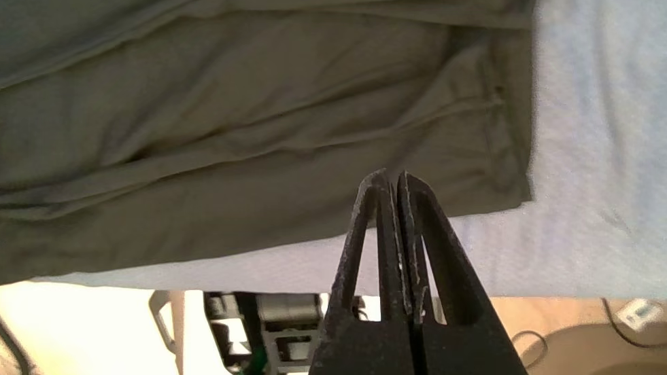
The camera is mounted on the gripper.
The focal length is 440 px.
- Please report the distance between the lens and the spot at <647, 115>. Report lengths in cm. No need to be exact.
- Roughly 31 centimeters from the viewpoint.
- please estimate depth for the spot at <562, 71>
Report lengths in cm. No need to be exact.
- It's roughly 31 centimeters from the lens.
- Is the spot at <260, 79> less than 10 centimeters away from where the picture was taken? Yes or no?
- no
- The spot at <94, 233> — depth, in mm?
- Approximately 388 millimeters.
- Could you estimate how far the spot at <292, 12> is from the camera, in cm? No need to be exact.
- Maybe 30 centimeters.
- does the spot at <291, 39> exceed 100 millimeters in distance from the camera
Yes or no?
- yes
